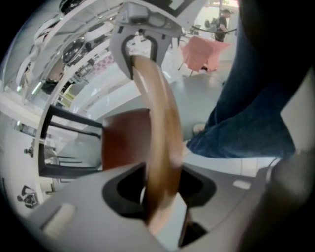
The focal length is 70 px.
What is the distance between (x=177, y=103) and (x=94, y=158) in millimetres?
1337

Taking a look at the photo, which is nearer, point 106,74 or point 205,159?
point 205,159

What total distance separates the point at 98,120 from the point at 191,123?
1.358 meters

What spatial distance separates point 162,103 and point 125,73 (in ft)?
0.409

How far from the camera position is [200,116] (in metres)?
0.773

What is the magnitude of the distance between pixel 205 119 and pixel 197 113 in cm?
11.2

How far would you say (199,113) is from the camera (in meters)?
0.780

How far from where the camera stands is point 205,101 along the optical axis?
0.802 meters

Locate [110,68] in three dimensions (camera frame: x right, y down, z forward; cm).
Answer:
(-70.3, -85.4, 82.9)

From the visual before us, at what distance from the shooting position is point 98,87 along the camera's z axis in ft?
2.384

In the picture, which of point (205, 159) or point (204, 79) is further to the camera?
point (204, 79)

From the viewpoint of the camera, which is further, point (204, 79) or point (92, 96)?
point (204, 79)

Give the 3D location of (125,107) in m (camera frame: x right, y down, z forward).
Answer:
(-0.455, -0.259, 0.961)

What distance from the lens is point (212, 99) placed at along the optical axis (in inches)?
31.08

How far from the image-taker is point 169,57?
66.2 cm

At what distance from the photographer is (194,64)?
2.869 feet

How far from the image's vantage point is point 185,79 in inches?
37.55
